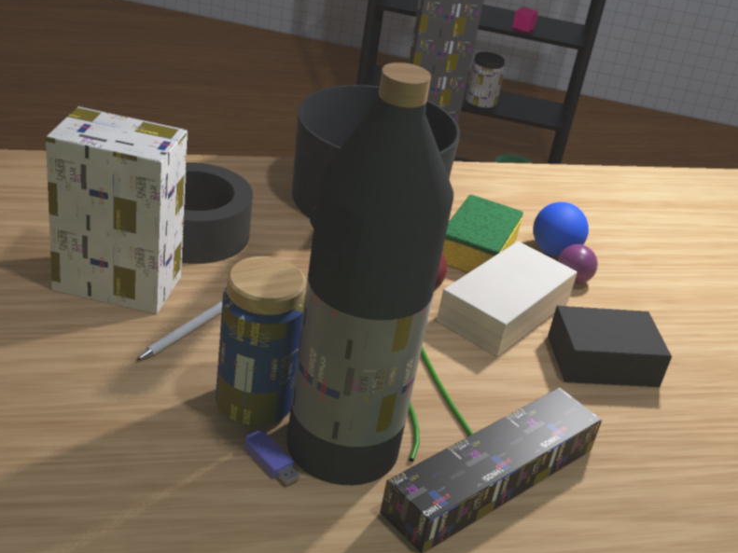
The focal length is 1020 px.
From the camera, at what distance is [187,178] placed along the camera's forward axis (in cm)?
101.7

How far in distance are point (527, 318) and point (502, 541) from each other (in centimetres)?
25.2

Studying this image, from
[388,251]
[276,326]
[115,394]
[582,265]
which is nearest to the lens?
[388,251]

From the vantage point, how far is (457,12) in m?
2.230

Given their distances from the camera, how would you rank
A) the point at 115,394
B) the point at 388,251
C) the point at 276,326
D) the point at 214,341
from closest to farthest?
the point at 388,251 → the point at 276,326 → the point at 115,394 → the point at 214,341

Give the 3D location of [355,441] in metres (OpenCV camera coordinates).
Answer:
(-0.009, 0.119, 0.733)

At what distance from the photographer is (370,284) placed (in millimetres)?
656

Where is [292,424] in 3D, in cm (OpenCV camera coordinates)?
(-5.7, 11.1, 76.3)

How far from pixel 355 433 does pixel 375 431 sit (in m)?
0.015

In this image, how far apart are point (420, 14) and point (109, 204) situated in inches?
59.53

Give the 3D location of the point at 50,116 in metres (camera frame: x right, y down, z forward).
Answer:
(-0.826, -0.417, 2.649)

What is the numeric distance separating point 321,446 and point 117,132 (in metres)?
0.312

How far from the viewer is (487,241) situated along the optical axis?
100.5 centimetres

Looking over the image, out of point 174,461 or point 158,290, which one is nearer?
point 174,461

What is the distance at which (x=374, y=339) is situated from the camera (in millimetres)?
681

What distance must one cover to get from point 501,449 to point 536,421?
4.7cm

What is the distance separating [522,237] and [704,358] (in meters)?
0.235

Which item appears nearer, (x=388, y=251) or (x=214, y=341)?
(x=388, y=251)

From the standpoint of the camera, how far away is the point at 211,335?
882 mm

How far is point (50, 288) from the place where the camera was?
0.904 m

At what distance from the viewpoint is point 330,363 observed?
69.9cm

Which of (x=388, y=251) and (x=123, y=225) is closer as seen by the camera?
(x=388, y=251)

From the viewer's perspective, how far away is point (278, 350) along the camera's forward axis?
751 mm
